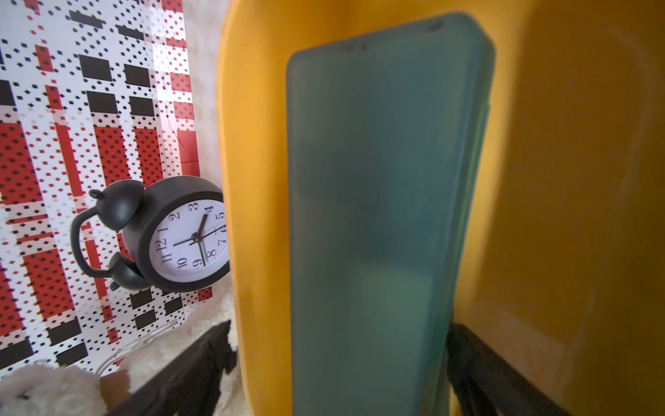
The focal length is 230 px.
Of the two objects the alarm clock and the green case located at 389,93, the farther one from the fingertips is the alarm clock.
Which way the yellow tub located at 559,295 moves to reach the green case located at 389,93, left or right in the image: left.
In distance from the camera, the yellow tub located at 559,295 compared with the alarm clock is closer.
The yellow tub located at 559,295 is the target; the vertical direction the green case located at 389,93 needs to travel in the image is down.
